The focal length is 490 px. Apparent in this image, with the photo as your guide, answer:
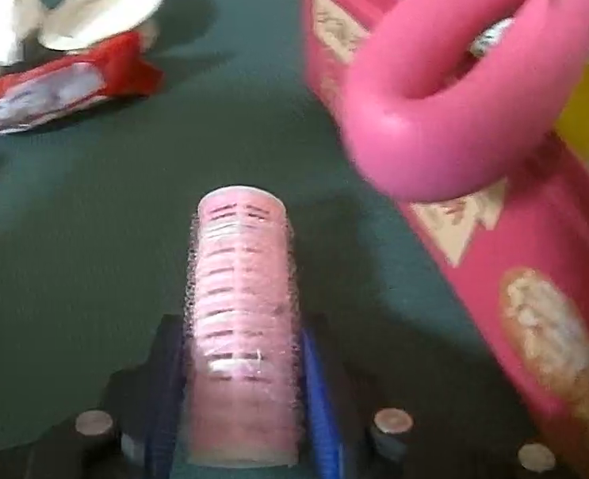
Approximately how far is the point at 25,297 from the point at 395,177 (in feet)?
0.440

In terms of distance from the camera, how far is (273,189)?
162mm

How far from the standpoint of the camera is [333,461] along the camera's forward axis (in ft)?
0.249

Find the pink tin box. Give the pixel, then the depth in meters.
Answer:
(552,299), 0.085 meters

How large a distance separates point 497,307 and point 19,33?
0.750 feet

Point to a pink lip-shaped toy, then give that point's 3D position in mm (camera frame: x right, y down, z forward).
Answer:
(472, 77), at (26, -23, 64)

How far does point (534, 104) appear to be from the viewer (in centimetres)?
6.3

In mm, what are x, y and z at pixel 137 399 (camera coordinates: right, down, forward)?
(-29, 31, 86)

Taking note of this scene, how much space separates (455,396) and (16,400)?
0.411 ft

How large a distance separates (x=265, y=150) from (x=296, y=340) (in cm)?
8.2

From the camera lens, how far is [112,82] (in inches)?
7.28

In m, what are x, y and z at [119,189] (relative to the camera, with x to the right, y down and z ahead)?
(-0.064, -0.018, 0.169)

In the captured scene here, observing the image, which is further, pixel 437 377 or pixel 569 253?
pixel 437 377

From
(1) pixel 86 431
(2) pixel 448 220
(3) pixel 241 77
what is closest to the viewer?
(1) pixel 86 431

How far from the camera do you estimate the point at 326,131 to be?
176 millimetres

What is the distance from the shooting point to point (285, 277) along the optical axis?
0.121 meters

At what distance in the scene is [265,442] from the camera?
98 mm

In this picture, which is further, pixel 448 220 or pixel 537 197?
pixel 448 220

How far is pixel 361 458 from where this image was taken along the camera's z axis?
0.075 m
